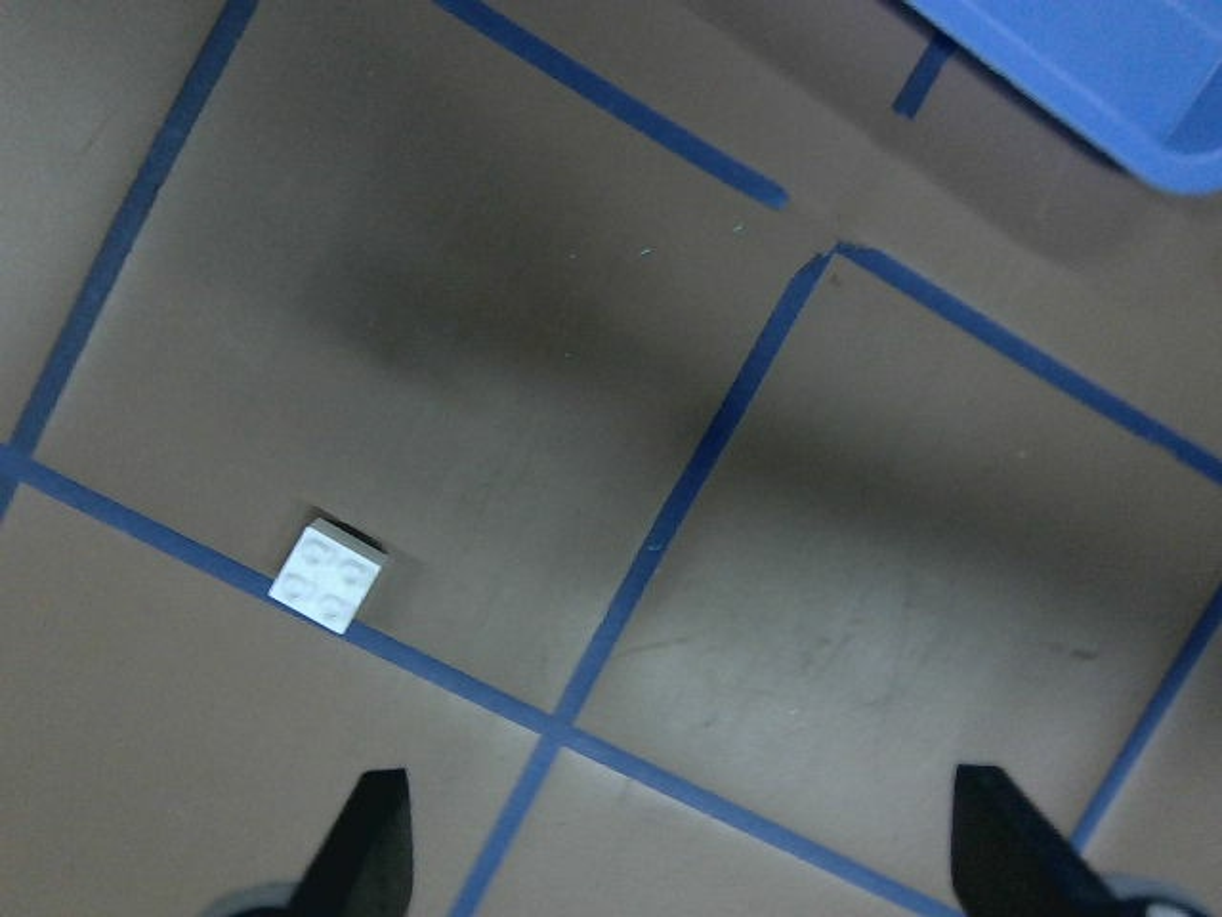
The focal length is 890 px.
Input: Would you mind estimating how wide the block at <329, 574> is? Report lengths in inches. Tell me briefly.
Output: The block at <329, 574> is roughly 1.3 in across.
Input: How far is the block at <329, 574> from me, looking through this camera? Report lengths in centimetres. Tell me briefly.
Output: The block at <329, 574> has a depth from the camera of 34.4 cm.
